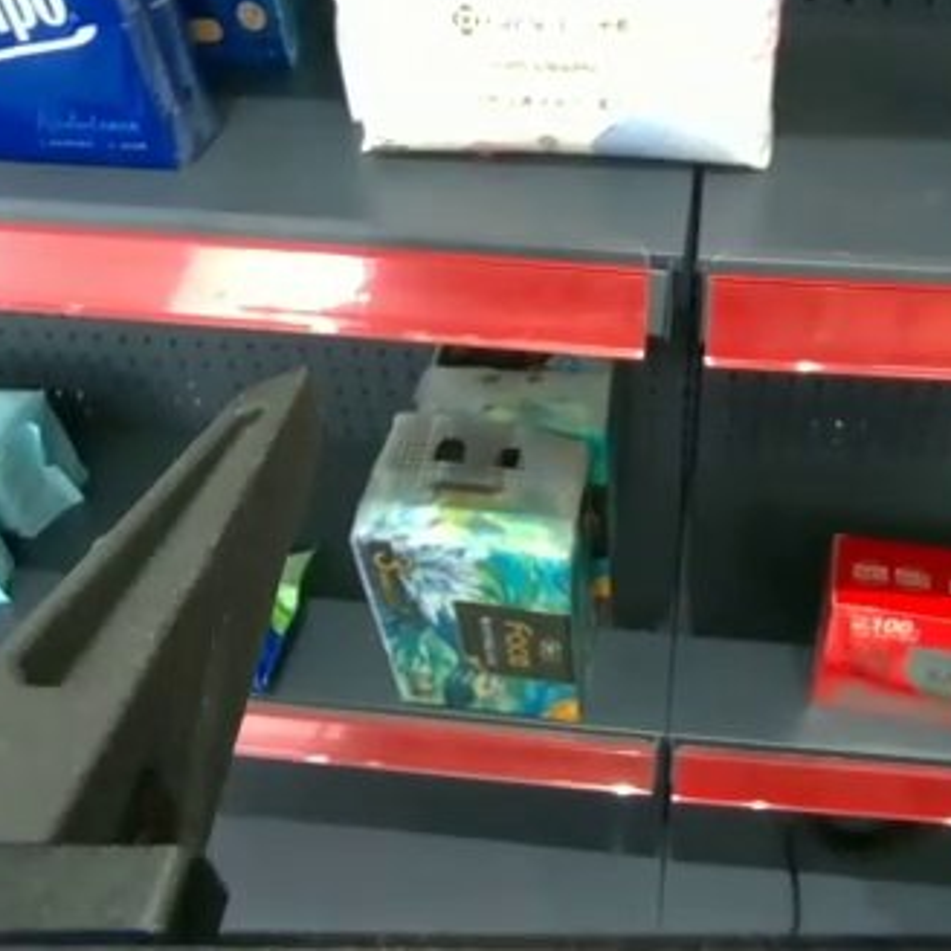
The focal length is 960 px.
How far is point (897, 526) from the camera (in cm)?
79.8
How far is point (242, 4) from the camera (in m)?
0.525
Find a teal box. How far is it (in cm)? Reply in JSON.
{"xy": [465, 526], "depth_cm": 56.5}
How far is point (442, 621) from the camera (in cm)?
60.6
